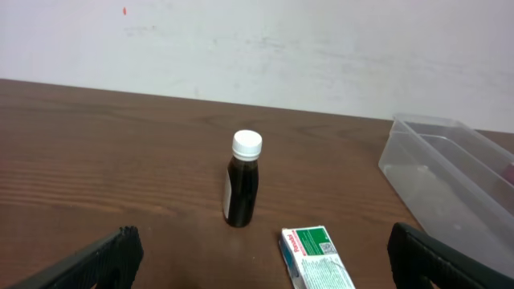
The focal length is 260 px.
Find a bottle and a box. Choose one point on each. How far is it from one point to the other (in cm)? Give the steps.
Bottle: pixel (242, 183), depth ≈ 27.7 cm
Box: pixel (316, 269), depth ≈ 24.2 cm
Difference across the image ≈ 10.4 cm
Depth difference = 27.7 - 24.2 = 3.5 cm
Straight-line distance = sqrt(difference across the image^2 + depth difference^2) = sqrt(10.4^2 + 3.5^2) = 11.0 cm
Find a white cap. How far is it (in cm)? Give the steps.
Location: (246, 144)
Opposite edges: (246, 130), (246, 160)
Span in pixels = 160 - 130 = 30 px
Actual span ≈ 3.2 cm
Depth = focal length * actual span / span in pixels = 260 * 3.2 / 30 = 27.7 cm
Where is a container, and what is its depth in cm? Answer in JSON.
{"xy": [443, 164], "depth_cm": 31.6}
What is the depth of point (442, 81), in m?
0.62
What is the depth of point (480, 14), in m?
0.55
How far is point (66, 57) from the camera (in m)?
0.55
